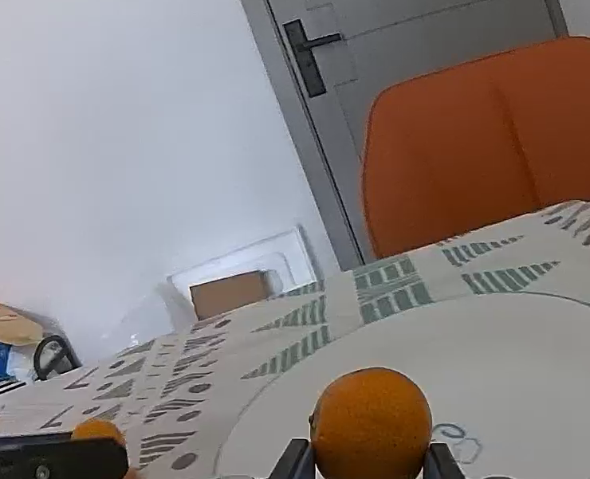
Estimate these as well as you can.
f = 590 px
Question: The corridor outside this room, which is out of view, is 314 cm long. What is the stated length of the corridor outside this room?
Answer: 314 cm

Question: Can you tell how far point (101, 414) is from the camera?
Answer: Roughly 49.3 cm.

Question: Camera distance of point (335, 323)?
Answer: Roughly 47.5 cm.

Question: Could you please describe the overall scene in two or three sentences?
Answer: The view is tilted and looks across a table whose pale covering bears green and grey patterns around a large plain area. A round orange fruit sits between dark gripper jaws at the bottom of the view. Behind the table are an orange-coloured chair, a grey door with a dark handle, and a white wall.

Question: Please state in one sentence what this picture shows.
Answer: The picture shows a round orange fruit between the dark jaws of a gripper, above a table with a patterned covering, with a chair and a door in the background.

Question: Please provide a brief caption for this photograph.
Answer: Gripper at an orange on a patterned table

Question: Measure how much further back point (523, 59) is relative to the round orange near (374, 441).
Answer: Roughly 67.9 cm.

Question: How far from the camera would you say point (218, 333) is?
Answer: Roughly 56.7 cm.

